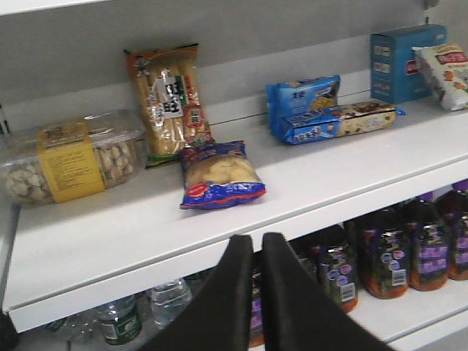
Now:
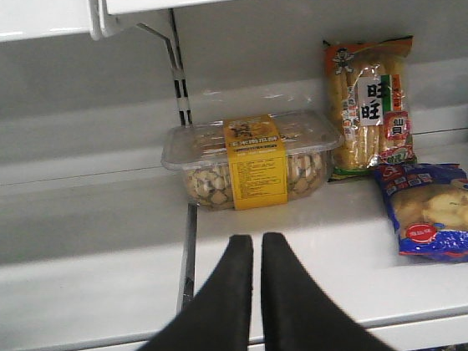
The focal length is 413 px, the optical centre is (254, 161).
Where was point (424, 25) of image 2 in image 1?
[207, 34]
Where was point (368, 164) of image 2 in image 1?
[176, 149]
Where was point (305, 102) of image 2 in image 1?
[119, 103]
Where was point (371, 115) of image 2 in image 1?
[172, 109]
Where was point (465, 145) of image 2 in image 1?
[258, 128]
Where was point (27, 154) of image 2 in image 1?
out of view
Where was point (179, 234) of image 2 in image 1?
out of view
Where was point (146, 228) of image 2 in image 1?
out of view
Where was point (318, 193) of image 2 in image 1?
[135, 179]
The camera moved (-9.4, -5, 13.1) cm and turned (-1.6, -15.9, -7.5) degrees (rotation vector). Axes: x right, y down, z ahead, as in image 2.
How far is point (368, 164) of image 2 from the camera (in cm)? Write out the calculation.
Match in image 1: (176, 149)
Lens distortion: small
With the camera's turn undone = (176, 149) rotated by (1.6, 15.9, 7.5) degrees = (294, 135)
Shift in x = 294 - 368 = -74 px
Pixels from centre = 294 - 254 = 40 px
Depth = (focal length * move right - pixels from centre * move ahead) / shift = (413 * (-9.4) - 40 * 13.1) / (-74) = (-3882.2 - 524) / (-74) = -4406.2 / (-74) = 59.5 cm
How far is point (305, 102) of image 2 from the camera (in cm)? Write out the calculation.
Match in image 1: (119, 103)
Lens distortion: small
With the camera's turn undone = (119, 103) rotated by (1.6, 15.9, 7.5) degrees = (246, 85)
Shift in x = 246 - 305 = -59 px
Pixels from centre = 246 - 254 = -8 px
Depth = (focal length * move right - pixels from centre * move ahead) / shift = (413 * (-9.4) - (-8) * 13.1) / (-59) = (-3882.2 - (-104.8)) / (-59) = -3777.4 / (-59) = 64.0 cm
